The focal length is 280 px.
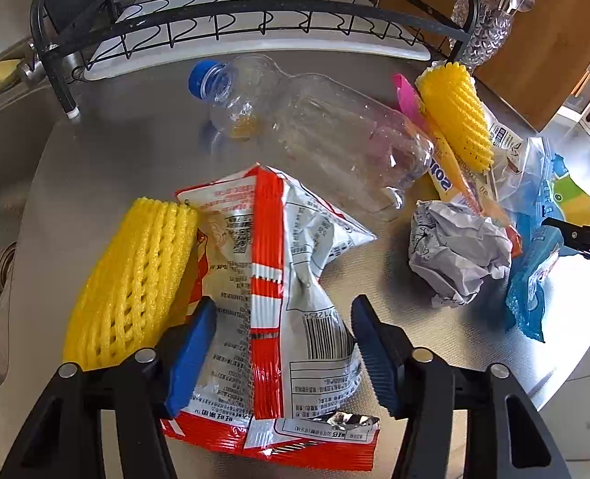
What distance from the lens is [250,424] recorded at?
0.286ft

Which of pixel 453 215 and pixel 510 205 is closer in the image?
pixel 453 215

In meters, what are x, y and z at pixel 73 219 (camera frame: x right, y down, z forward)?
(-0.143, -0.012, 0.140)

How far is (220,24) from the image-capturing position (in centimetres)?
19.5

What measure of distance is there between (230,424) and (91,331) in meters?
0.065

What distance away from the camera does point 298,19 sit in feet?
0.702

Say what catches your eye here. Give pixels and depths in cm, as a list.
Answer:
- red-and-white snack bag [275,293]: 10.0 cm

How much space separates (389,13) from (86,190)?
27.4 centimetres

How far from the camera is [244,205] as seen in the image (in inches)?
4.58

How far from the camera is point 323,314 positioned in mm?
101

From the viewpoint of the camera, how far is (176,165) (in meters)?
0.165

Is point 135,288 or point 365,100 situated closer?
point 135,288

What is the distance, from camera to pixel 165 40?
178 millimetres

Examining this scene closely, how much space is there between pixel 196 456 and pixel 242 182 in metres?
0.134

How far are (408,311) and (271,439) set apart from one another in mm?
96

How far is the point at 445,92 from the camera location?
12.8 centimetres

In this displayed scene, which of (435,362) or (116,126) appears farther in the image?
(116,126)

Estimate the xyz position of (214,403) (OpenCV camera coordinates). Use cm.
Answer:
(-2.9, 6.2, 8.8)
